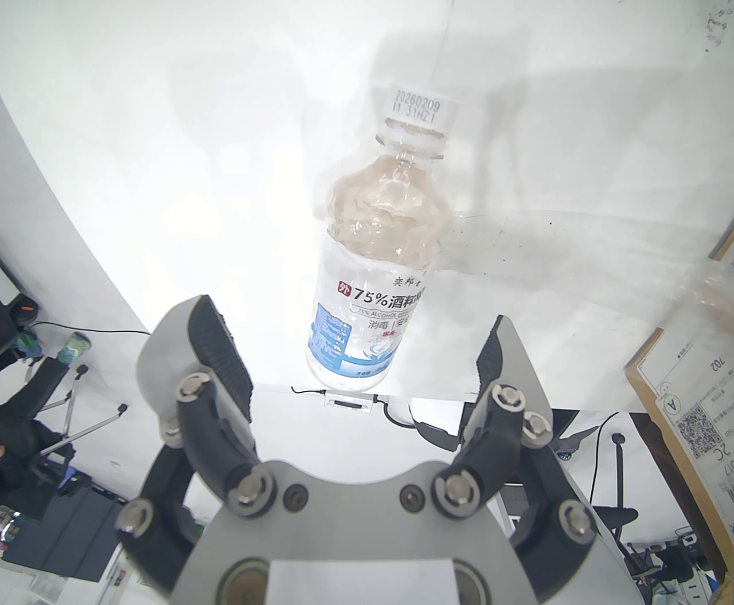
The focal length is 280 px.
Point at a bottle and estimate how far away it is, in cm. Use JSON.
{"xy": [388, 217], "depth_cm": 11.9}
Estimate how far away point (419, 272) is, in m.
0.13
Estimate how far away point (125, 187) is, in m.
0.18
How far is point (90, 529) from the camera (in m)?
3.16
